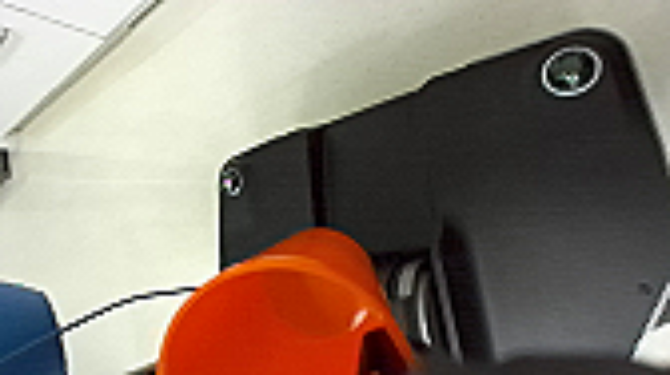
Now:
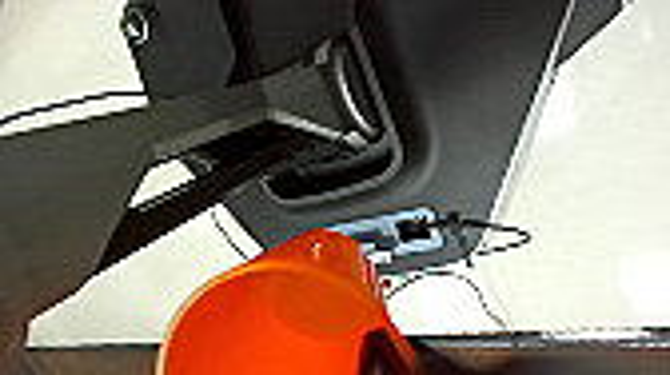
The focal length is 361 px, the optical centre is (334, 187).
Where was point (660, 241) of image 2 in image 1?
out of view
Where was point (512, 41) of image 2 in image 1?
[595, 315]
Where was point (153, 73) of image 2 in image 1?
[233, 222]
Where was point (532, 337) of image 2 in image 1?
out of view
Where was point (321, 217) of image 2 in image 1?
out of view
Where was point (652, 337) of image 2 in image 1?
out of view
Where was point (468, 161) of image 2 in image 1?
out of view
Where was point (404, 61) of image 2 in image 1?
[480, 298]
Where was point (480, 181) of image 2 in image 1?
out of view
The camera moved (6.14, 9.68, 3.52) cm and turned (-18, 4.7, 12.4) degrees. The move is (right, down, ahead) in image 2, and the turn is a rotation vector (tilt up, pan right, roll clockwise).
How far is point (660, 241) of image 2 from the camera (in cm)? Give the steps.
In image 1: out of view, so can't triangulate
Depth ≈ 61.0 cm
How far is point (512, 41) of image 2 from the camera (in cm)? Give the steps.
In image 1: (595, 315)
Lens distortion: small
Corrected for the turn = (595, 315) rotated by (18, -4.7, -12.4) degrees = (552, 144)
Parallax in y = 144 - 41 = 103 px
Pixels from centre = 144 - 187 = -43 px
Depth = (focal length · move down - pixels from centre · move ahead) / parallax = (361 · 9.68 - (-43) · 3.52) / 103 = (3494.48 - (-151.36)) / 103 = 3645.84 / 103 = 35.4 cm
